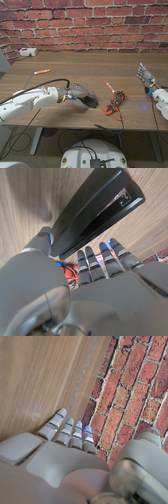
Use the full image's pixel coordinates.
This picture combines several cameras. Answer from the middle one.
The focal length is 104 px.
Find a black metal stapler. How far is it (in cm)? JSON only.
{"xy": [95, 211], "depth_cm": 11.9}
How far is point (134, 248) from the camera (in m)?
0.388
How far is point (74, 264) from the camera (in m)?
0.344
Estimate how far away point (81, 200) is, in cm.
11.7
